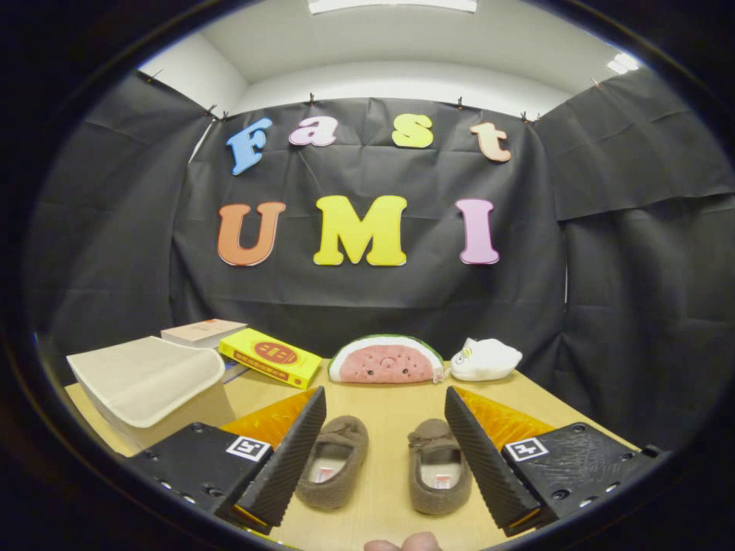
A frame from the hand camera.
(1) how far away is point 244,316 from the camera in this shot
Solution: 36.6 inches
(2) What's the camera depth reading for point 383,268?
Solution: 36.0 inches
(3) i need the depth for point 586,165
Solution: 22.7 inches
